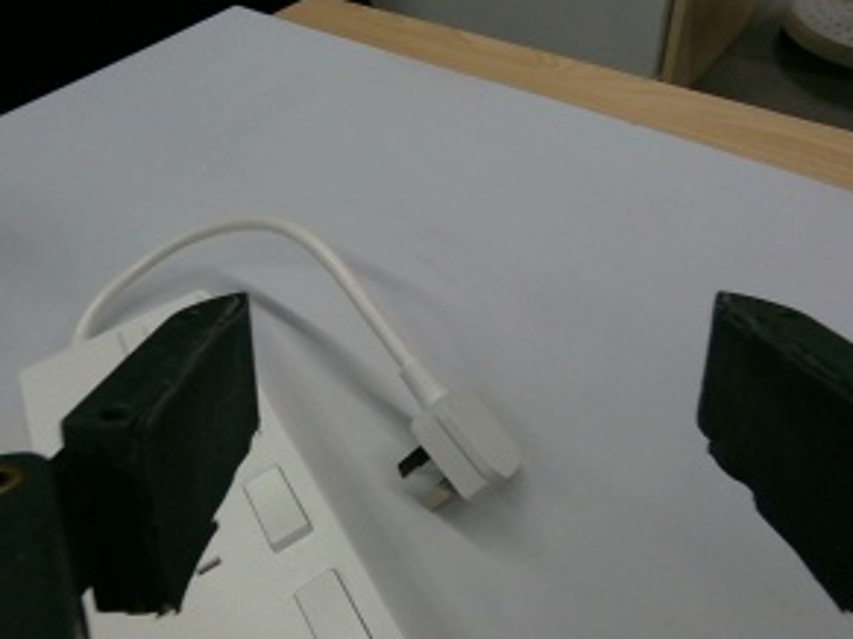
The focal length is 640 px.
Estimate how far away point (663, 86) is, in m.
0.475
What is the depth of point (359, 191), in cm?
37.6
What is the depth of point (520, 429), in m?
0.254
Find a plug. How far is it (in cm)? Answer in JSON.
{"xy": [470, 447], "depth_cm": 21.1}
